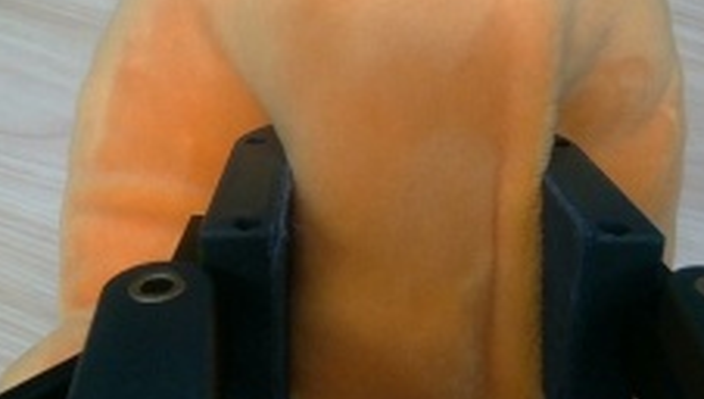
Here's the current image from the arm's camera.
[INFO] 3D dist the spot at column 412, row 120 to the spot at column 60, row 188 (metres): 0.197
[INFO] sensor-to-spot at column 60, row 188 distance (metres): 0.244
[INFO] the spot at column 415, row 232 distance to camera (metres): 0.085
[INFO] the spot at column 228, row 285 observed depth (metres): 0.076
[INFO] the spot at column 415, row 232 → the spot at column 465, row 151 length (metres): 0.012
